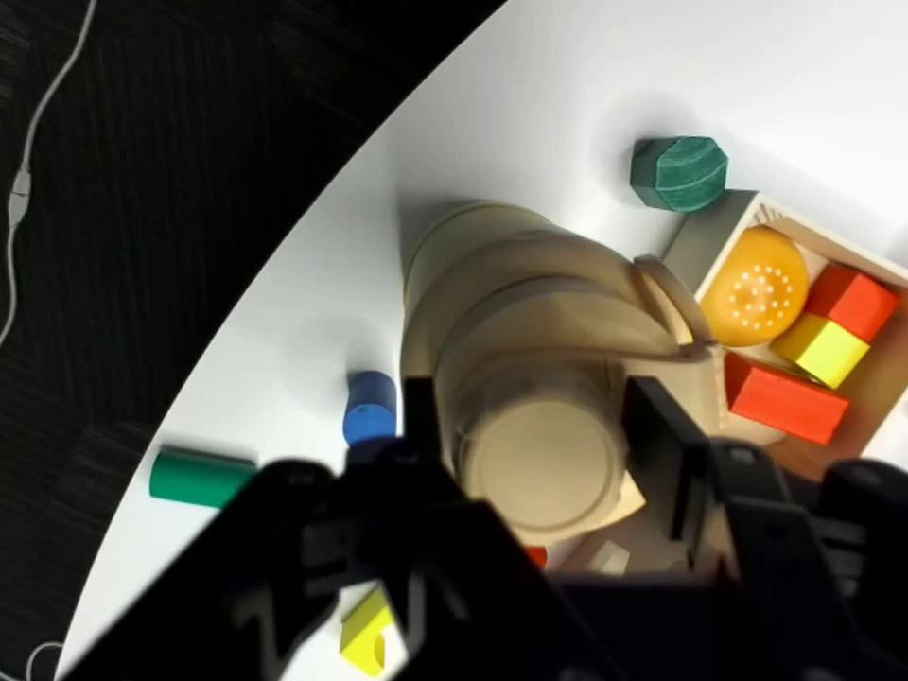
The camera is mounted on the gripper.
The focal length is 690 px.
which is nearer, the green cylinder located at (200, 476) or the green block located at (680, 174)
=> the green block
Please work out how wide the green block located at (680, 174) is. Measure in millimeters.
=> 50 mm
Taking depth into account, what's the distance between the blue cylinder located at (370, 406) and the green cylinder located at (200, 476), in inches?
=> 4.9 in
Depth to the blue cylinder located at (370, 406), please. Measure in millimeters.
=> 374 mm
